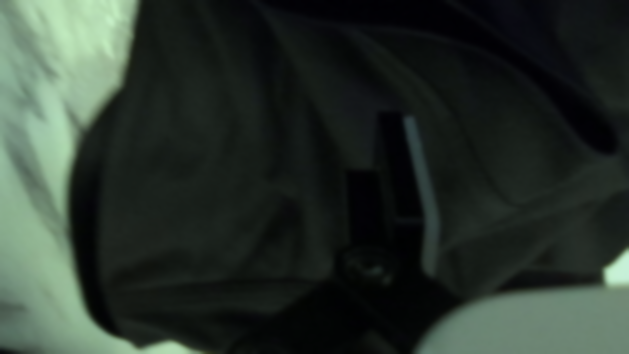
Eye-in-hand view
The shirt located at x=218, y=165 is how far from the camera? Roughly 23.9 centimetres
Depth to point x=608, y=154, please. Roughly 18.3 centimetres
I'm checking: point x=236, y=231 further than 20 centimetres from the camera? Yes
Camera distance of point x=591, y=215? Roughly 21.0 centimetres
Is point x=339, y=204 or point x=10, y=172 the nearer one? Point x=339, y=204
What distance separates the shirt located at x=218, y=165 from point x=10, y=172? Roughly 13.2 centimetres
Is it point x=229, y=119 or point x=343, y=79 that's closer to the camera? Point x=343, y=79
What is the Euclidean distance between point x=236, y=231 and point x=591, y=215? Roughly 12.2 centimetres
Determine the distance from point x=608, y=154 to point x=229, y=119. Roughly 12.0 centimetres
